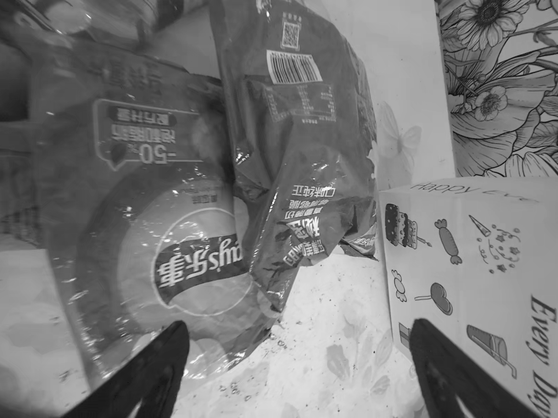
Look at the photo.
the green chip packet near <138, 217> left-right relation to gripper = left
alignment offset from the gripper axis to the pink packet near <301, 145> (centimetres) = 0.2 to the right / 4.8 up
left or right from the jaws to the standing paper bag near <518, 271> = right
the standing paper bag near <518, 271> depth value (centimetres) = 17.7
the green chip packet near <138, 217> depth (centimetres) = 15.3
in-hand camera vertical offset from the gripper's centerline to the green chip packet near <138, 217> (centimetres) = 1.0 up
